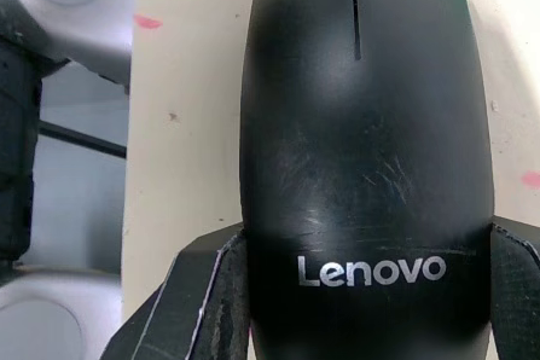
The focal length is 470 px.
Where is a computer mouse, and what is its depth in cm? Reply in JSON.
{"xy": [367, 199], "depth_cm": 8.5}
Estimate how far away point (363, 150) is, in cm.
8.8
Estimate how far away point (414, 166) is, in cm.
8.7
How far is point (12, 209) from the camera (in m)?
0.277
